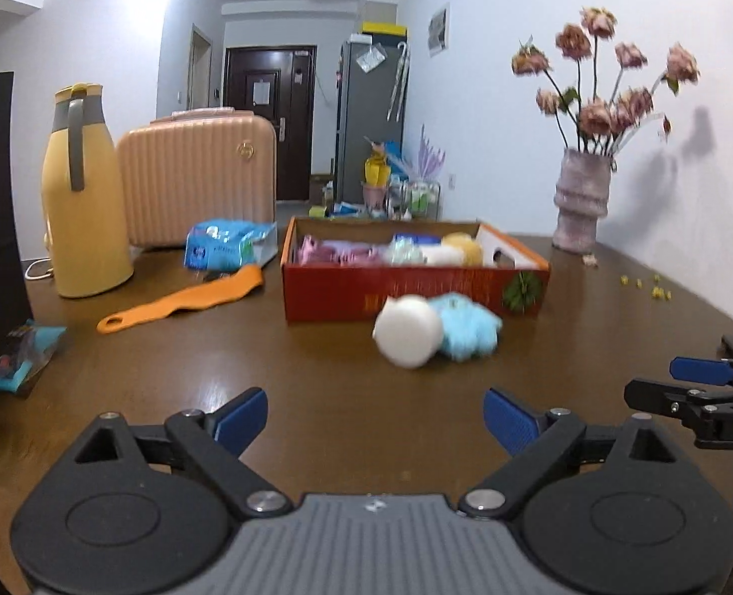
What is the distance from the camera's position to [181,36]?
2391 millimetres

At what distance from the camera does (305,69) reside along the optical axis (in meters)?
4.169

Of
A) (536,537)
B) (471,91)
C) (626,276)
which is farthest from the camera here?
(471,91)

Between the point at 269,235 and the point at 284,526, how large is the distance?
56.1cm

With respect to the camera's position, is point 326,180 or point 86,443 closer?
point 86,443

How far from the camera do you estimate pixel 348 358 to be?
363mm

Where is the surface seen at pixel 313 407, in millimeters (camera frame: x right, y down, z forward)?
(-44, 90, 297)

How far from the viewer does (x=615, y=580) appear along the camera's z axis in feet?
0.105

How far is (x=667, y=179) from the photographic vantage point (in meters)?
0.662

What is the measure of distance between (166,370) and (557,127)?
53.00 inches

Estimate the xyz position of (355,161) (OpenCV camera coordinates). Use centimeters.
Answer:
(-9.6, -119.0, 312.5)

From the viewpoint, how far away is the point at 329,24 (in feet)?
12.775

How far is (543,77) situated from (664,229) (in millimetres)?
791

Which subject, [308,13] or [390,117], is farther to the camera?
[308,13]

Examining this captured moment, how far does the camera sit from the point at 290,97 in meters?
4.305

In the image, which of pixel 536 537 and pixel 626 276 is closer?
pixel 536 537

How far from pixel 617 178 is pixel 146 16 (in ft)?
10.351

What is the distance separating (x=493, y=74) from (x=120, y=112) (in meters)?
2.588

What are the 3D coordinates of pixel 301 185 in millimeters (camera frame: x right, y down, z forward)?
(-878, -1496, 4823)

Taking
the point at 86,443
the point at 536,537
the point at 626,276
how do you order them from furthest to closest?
the point at 626,276 > the point at 86,443 > the point at 536,537

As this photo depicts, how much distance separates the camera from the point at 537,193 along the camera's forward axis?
1280 millimetres

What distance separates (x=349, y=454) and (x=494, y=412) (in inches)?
6.02

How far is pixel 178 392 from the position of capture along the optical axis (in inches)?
11.66
